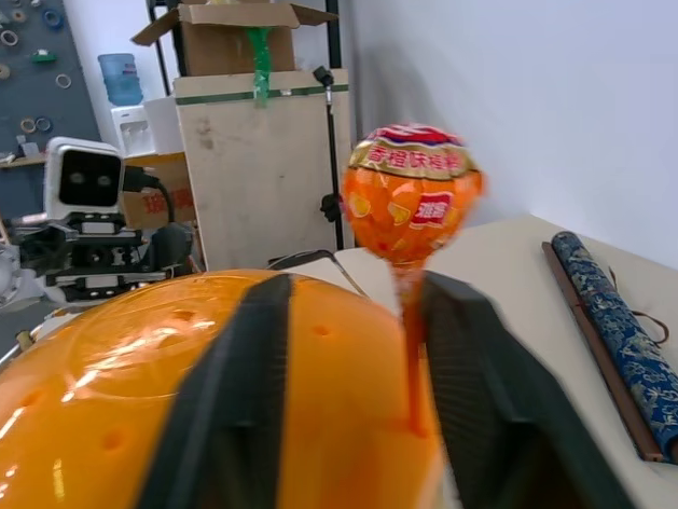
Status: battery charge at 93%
Q: Depth estimate for the stick at pixel (410, 351), please. In centimetres, please.
A: about 10.5 cm
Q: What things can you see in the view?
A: I can see a wrapped lollipop, a shiny orange object, a blue patterned roll, cardboard boxes, a water dispenser, a stand and some robotic equipment.
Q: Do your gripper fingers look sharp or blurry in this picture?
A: Blurry
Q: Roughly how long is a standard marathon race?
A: About 42 kilometres
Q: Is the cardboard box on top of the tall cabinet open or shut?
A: The cardboard box is open, with its flaps spread out.
Q: How far does the point at (441, 220) sit from the stick at pixel (410, 351) in centimetres?
A: about 3.3 cm
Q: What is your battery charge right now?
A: My battery charge is at 93%.
